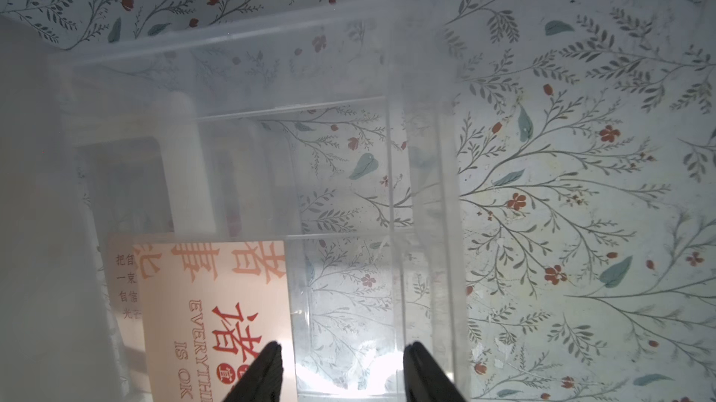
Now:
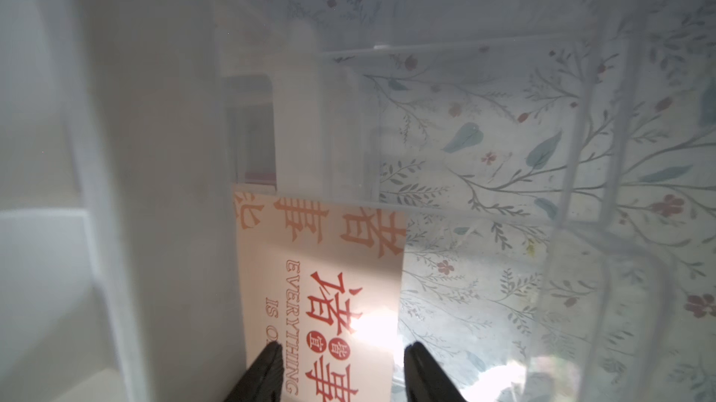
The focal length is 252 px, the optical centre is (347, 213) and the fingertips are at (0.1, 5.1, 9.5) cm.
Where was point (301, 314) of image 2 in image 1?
[208, 350]
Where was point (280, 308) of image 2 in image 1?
[189, 349]
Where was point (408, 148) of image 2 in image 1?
[320, 180]
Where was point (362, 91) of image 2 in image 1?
[267, 136]
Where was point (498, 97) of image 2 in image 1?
[383, 131]
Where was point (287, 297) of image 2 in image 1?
[194, 336]
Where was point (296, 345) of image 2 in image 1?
[208, 381]
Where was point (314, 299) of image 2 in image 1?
[218, 333]
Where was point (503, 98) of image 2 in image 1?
[387, 131]
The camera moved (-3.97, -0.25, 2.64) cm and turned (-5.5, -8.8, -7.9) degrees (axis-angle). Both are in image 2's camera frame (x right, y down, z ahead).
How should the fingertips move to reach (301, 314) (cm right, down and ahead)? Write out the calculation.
Same point in image 1: (208, 350)
Lens distortion: small
With the camera's turn undone = (208, 350) rotated by (5.5, 8.8, 7.9) degrees = (246, 297)
Disparity in x = 246 - 301 = -55 px
Pixels from centre = 246 - 347 = -101 px
Depth = (focal length * move right - pixels from centre * move ahead) / disparity = (252 * (-3.97) - (-101) * 2.64) / (-55) = (-1000.44 - (-266.64)) / (-55) = -733.8 / (-55) = 13.3 cm
Right of the camera ≈ -2.5 cm
Down from the camera ≈ 5.0 cm
From the fingertips = (right, down, depth) - fingertips = (-2.5, 5.0, 13.3) - (0.1, 5.1, 9.5) = (-2.6, -0.1, 3.8) cm
Between the fingers? no
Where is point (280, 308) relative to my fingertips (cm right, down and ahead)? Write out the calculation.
Same point in image 1: (189, 349)
Lens distortion: small
With the camera's turn undone = (189, 349) rotated by (5.5, 8.8, 7.9) degrees = (230, 293)
Disparity in x = 230 - 280 = -50 px
Pixels from centre = 230 - 347 = -117 px
Depth = (focal length * move right - pixels from centre * move ahead) / disparity = (252 * (-3.97) - (-117) * 2.64) / (-50) = (-1000.44 - (-308.88)) / (-50) = -691.56 / (-50) = 13.8 cm
Right of the camera ≈ -3.7 cm
Down from the camera ≈ 4.8 cm
From the fingertips = (right, down, depth) - fingertips = (-3.7, 4.8, 13.8) - (0.1, 5.1, 9.5) = (-3.8, -0.3, 4.3) cm
Between the fingers? no
